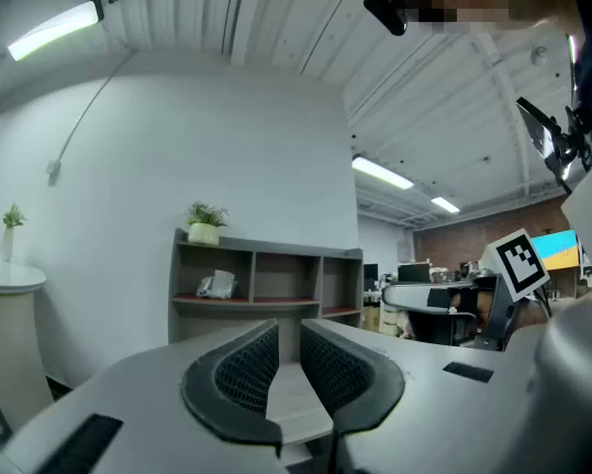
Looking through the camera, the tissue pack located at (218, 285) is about 60 centimeters away.
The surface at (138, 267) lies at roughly 55 centimeters from the camera.
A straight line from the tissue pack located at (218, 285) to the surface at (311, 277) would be 44 centimeters long.
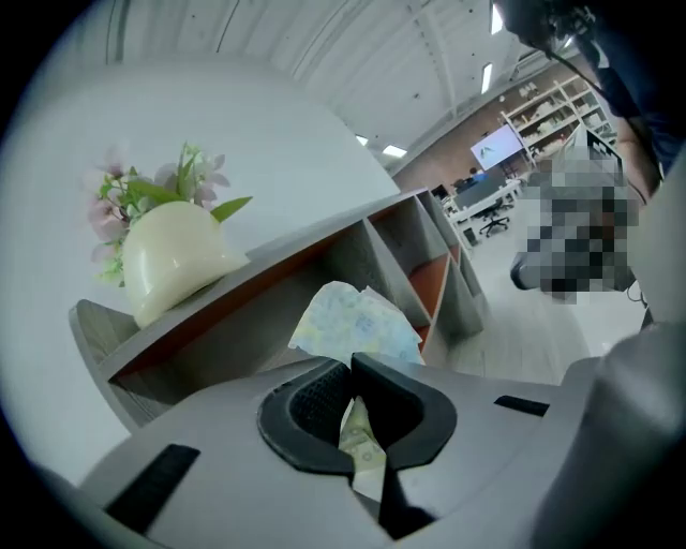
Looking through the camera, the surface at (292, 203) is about 33 centimeters away.
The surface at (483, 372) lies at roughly 35 centimeters from the camera.
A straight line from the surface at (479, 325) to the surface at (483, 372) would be 19 centimeters long.
